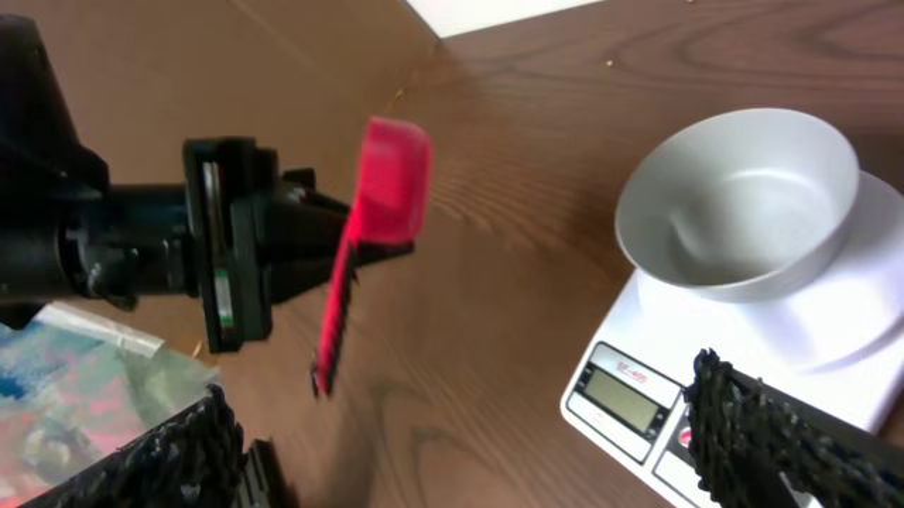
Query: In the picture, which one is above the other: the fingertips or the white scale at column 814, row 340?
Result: the white scale at column 814, row 340
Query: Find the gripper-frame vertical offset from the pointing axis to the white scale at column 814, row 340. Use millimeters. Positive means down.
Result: 67
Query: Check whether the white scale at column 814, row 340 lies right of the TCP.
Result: yes
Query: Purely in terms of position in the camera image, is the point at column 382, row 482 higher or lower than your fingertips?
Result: lower
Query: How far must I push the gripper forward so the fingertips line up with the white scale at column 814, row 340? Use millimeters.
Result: 122
